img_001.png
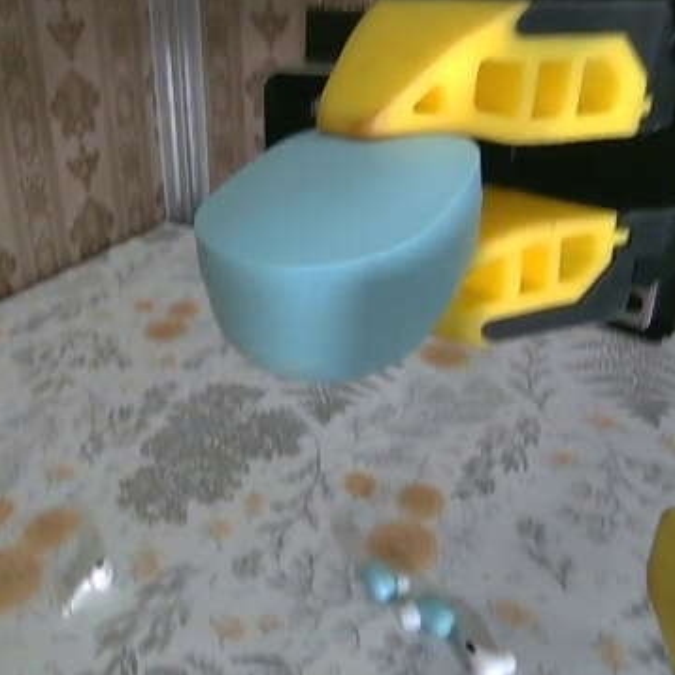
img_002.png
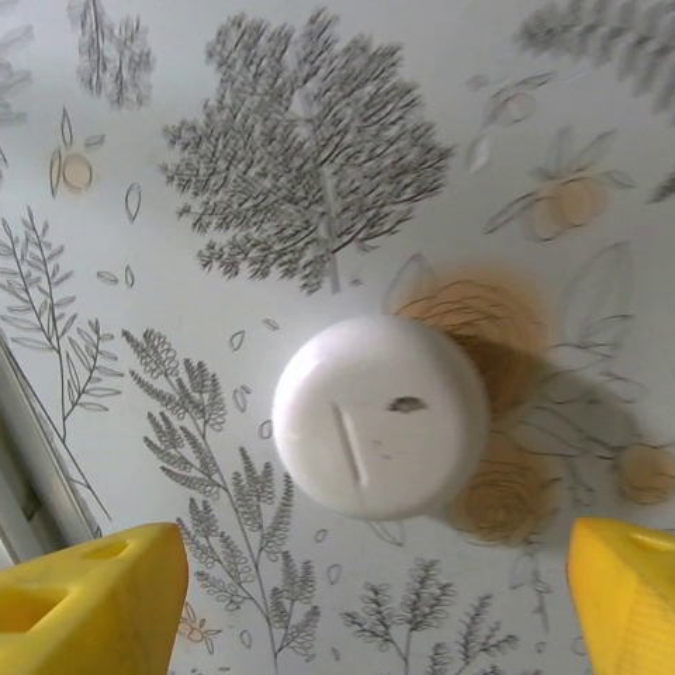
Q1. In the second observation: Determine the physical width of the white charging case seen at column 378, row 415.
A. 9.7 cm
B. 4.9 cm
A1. B

